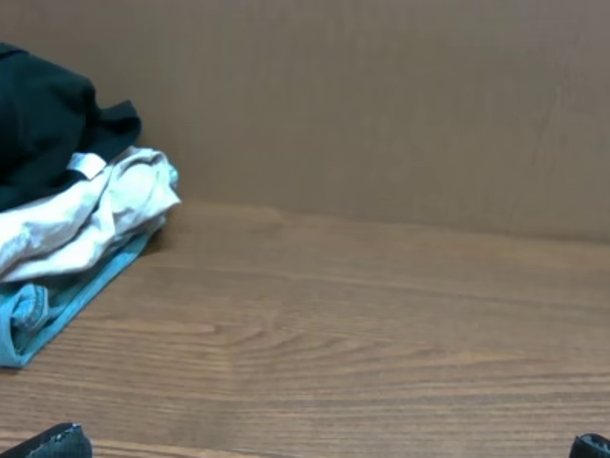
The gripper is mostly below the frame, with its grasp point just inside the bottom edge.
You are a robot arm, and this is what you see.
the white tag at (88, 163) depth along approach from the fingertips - 34.9cm
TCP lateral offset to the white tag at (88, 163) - 20.7cm to the left
